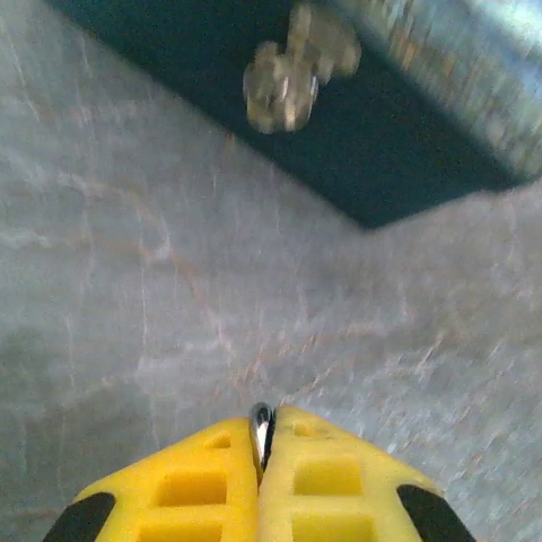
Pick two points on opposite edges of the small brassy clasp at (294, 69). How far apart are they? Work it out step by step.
Actual span ≈ 2.1 cm
Endpoints: (267, 43), (318, 92)
Span in the image = √((318 − 267)² + (92 − 43)²) = 71 px
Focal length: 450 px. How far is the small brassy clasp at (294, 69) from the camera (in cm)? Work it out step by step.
Depth = focal length × actual span ÷ span in the image = 450 × 2.1 ÷ 71 = 13.3 cm
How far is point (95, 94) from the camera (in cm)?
15.2
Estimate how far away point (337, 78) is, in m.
0.130
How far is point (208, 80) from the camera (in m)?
0.154
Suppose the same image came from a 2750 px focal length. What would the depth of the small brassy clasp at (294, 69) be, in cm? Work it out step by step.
Depth = focal length × actual span ÷ span in the image = 2750 × 2.1 ÷ 71 = 81.3 cm
